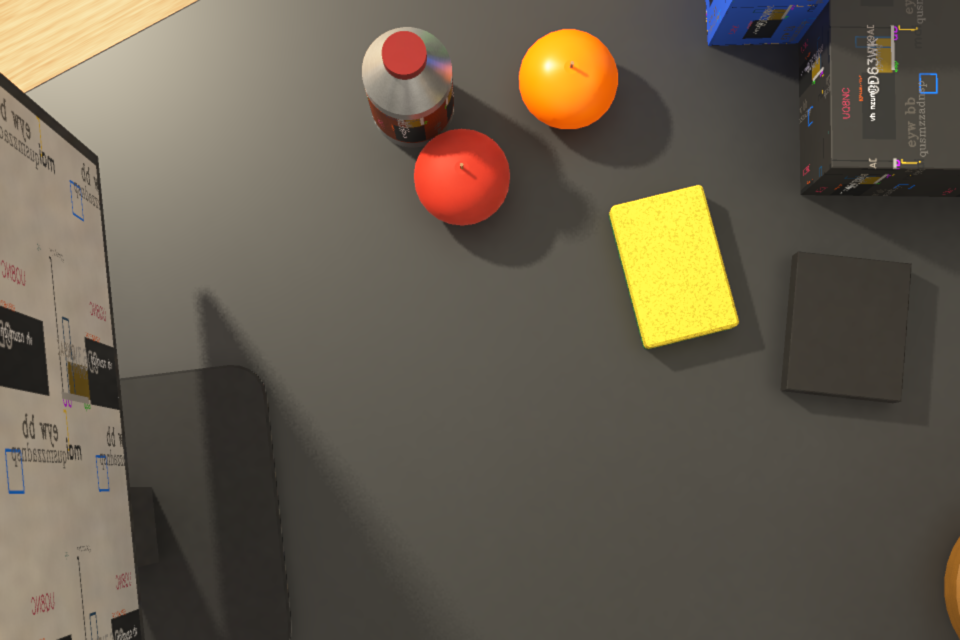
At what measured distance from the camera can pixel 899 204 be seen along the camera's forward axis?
3.620ft

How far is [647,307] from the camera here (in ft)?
3.51

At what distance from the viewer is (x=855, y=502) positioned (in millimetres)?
1078

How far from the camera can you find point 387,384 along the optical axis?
108.7 cm

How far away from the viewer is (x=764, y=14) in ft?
3.42

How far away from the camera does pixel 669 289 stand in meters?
1.07

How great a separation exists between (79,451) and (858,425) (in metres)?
0.57

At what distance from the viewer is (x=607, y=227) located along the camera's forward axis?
1101 mm

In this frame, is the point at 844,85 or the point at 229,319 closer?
the point at 844,85

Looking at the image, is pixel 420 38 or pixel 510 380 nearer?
pixel 420 38

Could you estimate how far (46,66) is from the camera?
1.78 m

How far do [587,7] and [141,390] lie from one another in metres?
0.45

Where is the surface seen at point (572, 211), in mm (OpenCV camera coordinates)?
(70, -82, 1102)

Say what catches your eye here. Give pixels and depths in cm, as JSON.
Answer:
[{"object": "sponge", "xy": [673, 267], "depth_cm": 107.3}]

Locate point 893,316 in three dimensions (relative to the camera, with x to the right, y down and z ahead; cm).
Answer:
(30.5, -0.3, 107.1)

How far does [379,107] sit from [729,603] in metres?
0.44

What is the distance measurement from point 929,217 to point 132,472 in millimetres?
627
